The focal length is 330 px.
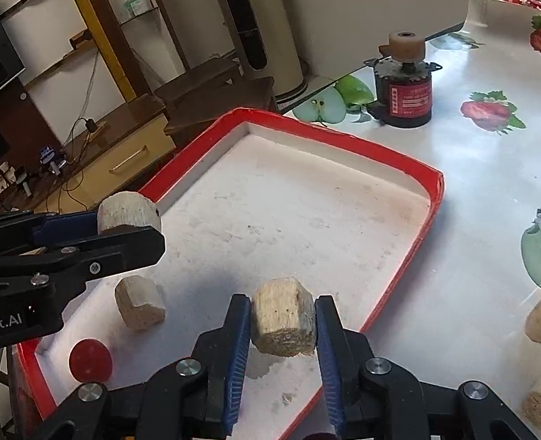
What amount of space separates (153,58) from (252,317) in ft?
6.898

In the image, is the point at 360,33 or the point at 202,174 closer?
the point at 202,174

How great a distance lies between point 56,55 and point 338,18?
5.358 ft

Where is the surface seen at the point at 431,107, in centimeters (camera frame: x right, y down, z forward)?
(16.0, -11.3, 28.8)

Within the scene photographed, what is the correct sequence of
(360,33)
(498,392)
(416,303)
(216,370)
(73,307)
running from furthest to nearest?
1. (360,33)
2. (73,307)
3. (416,303)
4. (498,392)
5. (216,370)

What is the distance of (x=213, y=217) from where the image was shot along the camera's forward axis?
0.264m

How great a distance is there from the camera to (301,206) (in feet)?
0.817

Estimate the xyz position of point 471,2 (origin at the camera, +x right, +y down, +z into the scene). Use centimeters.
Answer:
(33.0, -36.2, 38.0)

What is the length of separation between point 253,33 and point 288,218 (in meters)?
1.752

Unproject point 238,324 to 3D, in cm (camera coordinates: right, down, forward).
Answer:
(-1.0, 3.3, 10.0)

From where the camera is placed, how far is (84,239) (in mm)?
128

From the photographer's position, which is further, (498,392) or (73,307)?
(73,307)

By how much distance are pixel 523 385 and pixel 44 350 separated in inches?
13.75

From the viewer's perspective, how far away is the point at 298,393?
0.166 metres

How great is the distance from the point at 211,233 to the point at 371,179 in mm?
132

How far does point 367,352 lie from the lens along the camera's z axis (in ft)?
0.293

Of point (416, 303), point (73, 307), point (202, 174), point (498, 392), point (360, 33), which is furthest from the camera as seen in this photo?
point (360, 33)

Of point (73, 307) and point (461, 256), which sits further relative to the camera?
point (73, 307)

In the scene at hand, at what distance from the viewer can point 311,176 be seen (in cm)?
26.7

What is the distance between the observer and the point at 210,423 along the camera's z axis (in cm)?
6.5

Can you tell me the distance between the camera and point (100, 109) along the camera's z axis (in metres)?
1.784

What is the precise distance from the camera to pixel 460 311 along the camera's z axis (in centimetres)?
17.0

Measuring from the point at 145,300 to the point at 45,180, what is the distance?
1744 millimetres
